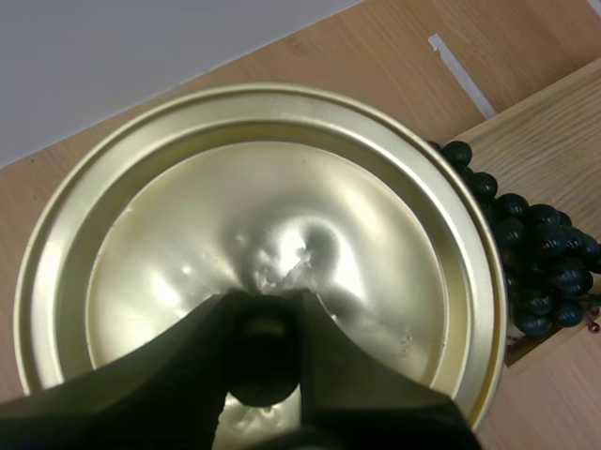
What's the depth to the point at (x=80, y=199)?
14.4 centimeters.
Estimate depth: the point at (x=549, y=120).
30.2 centimeters.
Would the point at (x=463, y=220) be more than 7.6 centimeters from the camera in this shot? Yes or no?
Yes.
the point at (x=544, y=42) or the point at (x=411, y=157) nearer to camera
The point at (x=411, y=157).
